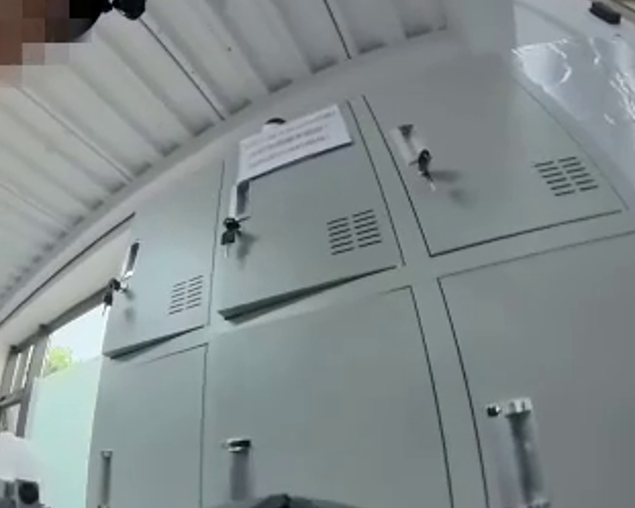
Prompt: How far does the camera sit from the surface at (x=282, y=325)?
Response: About 38.3 cm from the camera.

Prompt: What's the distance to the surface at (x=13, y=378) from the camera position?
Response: 227.6 cm, roughly.

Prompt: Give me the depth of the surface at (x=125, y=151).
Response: The surface at (x=125, y=151) sits about 170.1 cm away.

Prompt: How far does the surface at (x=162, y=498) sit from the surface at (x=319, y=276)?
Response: Around 37.4 cm, point to point.

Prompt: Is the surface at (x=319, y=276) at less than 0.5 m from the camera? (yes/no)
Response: yes

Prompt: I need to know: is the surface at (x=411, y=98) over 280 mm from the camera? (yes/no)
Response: yes

